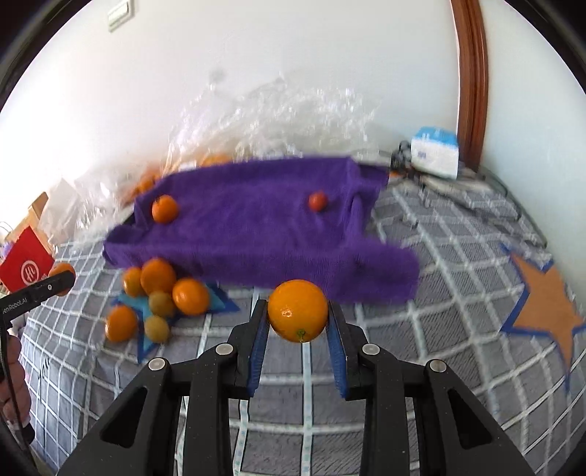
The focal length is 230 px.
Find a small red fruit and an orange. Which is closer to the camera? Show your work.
Small red fruit: pixel (318, 200), depth: about 25.4 cm
Orange: pixel (297, 304), depth: about 10.3 cm
Depths: 10.3 < 25.4
Answer: orange
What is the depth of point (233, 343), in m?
0.081
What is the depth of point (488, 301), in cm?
14.4
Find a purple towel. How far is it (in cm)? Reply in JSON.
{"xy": [247, 227], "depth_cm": 25.9}
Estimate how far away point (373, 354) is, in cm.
7.3
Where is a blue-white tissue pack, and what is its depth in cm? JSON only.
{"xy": [434, 146], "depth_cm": 29.8}
